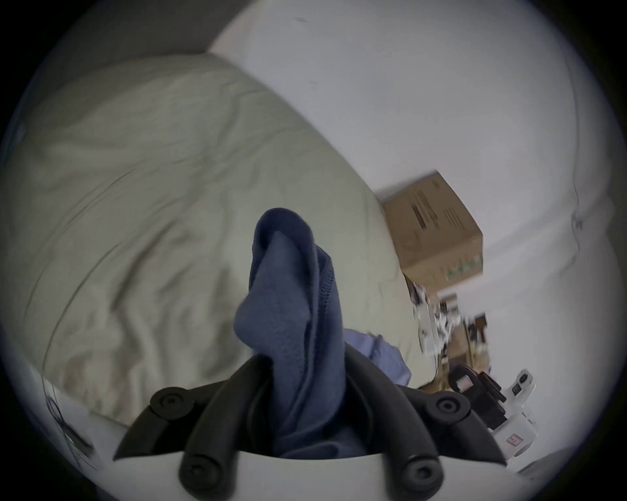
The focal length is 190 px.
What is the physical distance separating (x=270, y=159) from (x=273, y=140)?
112 mm

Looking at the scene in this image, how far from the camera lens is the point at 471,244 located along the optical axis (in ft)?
2.394

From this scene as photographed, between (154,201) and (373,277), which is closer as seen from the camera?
(154,201)

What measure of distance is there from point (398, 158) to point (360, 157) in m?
0.253

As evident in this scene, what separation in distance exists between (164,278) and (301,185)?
0.415m

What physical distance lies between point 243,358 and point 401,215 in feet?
3.912

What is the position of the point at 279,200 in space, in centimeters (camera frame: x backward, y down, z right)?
(-39.1, -11.2, -7.5)

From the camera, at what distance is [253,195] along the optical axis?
0.338 metres

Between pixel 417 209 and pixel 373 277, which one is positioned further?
pixel 417 209

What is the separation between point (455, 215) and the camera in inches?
32.44

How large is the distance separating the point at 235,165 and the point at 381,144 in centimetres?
95.8

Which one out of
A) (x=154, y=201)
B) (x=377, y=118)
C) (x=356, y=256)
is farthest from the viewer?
(x=377, y=118)

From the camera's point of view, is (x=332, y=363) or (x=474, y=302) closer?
(x=332, y=363)

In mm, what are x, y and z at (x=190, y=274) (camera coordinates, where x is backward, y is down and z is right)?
(-197, 28, -152)

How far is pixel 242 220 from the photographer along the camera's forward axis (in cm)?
29.6

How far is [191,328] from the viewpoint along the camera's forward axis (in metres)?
0.169

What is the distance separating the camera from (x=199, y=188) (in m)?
0.249

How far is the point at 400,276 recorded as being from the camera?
2.852 feet

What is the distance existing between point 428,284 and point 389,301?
643 mm

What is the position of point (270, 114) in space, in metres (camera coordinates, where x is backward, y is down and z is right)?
(-0.563, -0.513, -0.161)

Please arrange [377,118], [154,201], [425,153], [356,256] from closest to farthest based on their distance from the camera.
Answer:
[154,201], [356,256], [377,118], [425,153]

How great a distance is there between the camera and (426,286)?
42.52 inches

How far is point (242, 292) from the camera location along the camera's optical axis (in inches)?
9.54
